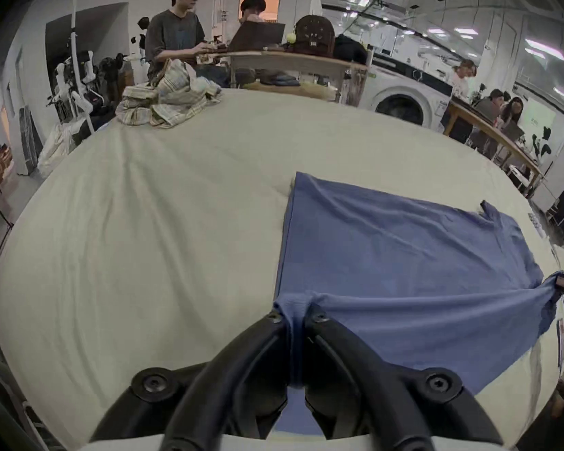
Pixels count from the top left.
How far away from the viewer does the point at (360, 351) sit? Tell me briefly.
Approximately 6.1 cm.

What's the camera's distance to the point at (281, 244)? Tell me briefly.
Looks like 22.5 cm.

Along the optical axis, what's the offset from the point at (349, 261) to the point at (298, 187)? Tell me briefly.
It's 6.8 cm farther away.

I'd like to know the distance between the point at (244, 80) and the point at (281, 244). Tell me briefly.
It's about 159.4 cm.

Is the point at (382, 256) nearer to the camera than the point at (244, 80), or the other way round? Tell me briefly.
Closer: the point at (382, 256)

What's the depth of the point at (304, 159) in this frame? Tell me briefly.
Looks like 34.0 cm.

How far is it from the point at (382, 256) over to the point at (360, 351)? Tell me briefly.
approx 19.0 cm

